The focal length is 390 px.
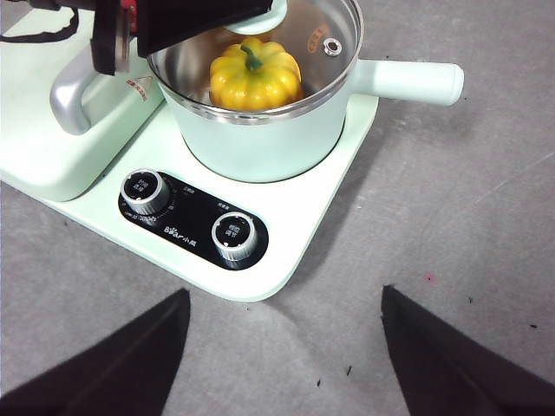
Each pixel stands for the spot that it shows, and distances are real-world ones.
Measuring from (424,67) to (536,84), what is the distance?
0.764 feet

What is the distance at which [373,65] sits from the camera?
0.305 m

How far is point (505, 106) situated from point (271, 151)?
0.299 m

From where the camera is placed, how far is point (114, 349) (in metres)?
0.085

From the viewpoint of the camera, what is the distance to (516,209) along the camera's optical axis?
1.243 feet

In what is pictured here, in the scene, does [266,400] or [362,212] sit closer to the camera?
[266,400]

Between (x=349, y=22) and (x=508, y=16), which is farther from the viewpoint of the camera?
(x=508, y=16)

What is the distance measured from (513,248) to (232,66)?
0.300 m

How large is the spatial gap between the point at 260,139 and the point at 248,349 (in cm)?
17.5

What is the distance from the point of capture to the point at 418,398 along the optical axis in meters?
0.096

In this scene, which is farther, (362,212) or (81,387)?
(362,212)

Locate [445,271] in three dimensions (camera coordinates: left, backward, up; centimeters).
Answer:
(-14.5, -35.3, -5.9)

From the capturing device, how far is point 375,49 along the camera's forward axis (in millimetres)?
479

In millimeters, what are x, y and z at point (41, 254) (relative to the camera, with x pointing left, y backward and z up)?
(229, -371, -45)

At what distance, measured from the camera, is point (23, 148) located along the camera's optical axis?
315mm

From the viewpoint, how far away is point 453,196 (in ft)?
1.270

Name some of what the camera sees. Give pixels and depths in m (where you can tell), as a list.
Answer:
- steamer (260, 138): 0.277 m
- glass lid (330, 35)
- pumpkin (254, 76): 0.321 m

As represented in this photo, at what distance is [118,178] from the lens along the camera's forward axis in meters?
0.341
